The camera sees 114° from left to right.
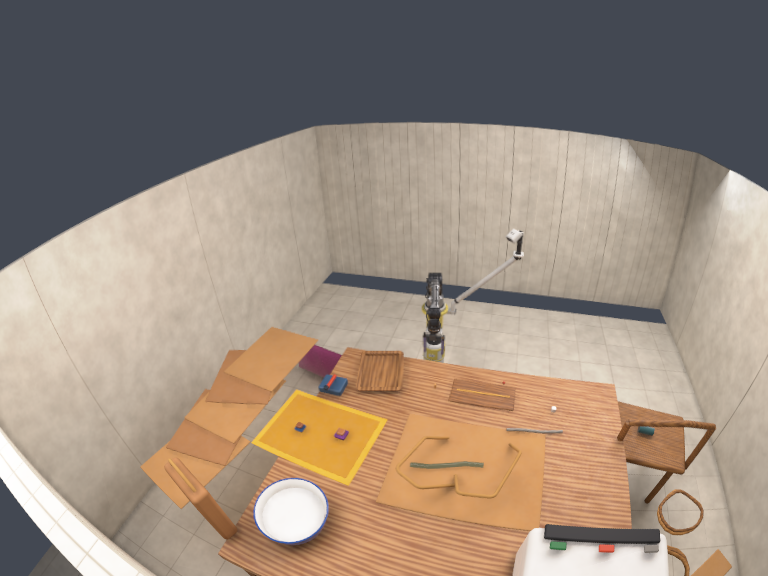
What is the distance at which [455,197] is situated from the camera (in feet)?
12.903

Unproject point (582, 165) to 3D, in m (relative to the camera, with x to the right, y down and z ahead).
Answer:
(1.945, -1.201, 3.315)

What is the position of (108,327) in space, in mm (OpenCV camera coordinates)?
(-1663, 238, 1915)

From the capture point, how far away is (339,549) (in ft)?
4.320

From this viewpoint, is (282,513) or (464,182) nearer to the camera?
(282,513)

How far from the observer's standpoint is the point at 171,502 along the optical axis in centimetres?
213.6

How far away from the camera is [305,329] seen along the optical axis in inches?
152.90

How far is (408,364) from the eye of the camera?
229.7 cm

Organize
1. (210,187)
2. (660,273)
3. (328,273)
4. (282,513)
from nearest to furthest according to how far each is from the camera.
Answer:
(282,513), (210,187), (660,273), (328,273)

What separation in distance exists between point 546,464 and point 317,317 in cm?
292.5

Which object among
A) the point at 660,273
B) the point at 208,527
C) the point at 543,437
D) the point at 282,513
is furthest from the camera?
the point at 660,273

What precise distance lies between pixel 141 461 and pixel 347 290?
115.41 inches

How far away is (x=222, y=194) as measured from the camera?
280.0 centimetres

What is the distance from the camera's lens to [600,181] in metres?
3.325

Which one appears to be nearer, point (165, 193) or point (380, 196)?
point (165, 193)

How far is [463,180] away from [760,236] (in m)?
2.842

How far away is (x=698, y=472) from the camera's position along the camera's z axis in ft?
6.392

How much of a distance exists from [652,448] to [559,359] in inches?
60.14

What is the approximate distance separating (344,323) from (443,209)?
159.6 centimetres

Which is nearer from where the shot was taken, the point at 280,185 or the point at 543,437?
the point at 543,437

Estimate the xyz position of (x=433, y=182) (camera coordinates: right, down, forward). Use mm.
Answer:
(519, -1106, 3926)

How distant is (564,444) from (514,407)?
351 mm

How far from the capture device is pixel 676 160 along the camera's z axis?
291.1cm
